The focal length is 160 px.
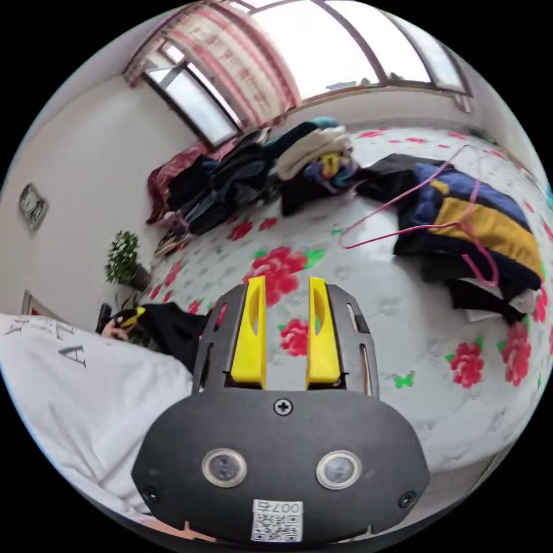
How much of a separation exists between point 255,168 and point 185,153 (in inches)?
48.92

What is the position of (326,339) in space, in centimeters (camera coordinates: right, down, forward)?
(2.3, 2.7, 7.1)

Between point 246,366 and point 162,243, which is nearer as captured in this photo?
point 246,366

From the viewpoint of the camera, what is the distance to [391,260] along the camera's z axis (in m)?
0.29

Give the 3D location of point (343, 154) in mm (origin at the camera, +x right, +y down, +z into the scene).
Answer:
(204, -398, 387)

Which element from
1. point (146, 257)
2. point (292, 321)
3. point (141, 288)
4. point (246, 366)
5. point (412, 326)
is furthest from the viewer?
point (146, 257)

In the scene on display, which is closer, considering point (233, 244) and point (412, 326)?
point (412, 326)

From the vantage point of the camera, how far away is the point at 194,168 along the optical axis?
0.68m

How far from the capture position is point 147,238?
1221 millimetres

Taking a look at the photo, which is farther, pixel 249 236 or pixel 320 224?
pixel 249 236

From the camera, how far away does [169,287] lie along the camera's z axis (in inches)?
29.96

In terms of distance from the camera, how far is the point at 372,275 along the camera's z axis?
29.9cm

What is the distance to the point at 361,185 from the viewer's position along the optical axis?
1.383 ft

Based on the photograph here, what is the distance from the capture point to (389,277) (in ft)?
0.92

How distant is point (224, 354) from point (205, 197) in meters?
0.99

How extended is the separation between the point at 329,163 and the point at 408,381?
0.55 m

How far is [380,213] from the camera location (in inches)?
14.61

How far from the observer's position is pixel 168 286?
77.8 centimetres

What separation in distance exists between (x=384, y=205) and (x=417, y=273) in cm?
22.3

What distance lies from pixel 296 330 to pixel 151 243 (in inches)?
64.64

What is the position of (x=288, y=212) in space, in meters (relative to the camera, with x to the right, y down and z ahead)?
(0.038, -0.253, 0.556)

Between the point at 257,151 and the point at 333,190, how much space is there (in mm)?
318

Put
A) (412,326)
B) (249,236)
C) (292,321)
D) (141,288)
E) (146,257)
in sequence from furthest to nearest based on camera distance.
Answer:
1. (146,257)
2. (141,288)
3. (249,236)
4. (292,321)
5. (412,326)
